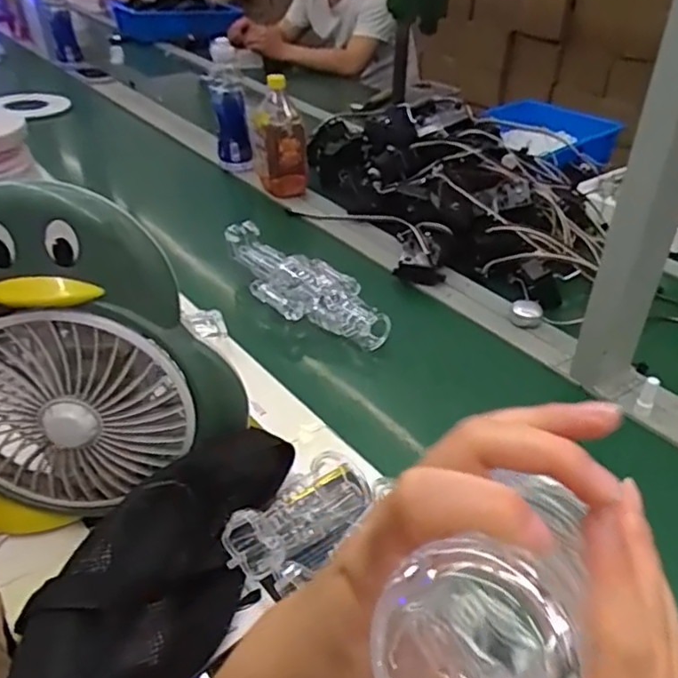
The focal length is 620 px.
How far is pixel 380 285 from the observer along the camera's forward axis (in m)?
1.031

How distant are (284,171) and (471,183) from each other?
35.3 centimetres

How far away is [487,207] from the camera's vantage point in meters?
0.983

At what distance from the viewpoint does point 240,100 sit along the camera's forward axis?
1.289m

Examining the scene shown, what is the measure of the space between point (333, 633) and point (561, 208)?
95.8cm

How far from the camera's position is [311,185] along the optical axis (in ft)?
4.389

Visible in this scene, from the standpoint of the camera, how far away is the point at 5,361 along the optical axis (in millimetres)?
502

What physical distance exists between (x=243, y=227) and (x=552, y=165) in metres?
0.607

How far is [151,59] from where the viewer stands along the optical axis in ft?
8.087

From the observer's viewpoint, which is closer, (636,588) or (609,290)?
(636,588)

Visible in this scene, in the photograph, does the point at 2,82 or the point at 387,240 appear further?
the point at 2,82

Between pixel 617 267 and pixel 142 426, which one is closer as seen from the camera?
pixel 142 426

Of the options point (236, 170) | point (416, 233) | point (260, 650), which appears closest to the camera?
point (260, 650)

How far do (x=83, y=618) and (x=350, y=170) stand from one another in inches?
41.02

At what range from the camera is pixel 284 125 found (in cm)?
116.8

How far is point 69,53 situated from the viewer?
2147 mm

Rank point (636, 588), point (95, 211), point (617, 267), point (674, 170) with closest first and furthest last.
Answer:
point (636, 588) < point (95, 211) < point (674, 170) < point (617, 267)

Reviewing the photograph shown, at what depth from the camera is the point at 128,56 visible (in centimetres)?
248.3

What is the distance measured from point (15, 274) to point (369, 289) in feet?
2.073

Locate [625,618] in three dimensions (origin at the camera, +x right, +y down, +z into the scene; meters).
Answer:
(0.082, 0.080, 0.162)

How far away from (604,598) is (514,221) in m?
0.886

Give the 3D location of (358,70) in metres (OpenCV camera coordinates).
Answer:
(0.078, -0.886, 2.182)

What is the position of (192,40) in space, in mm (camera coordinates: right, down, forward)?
(-488, -1014, 2328)
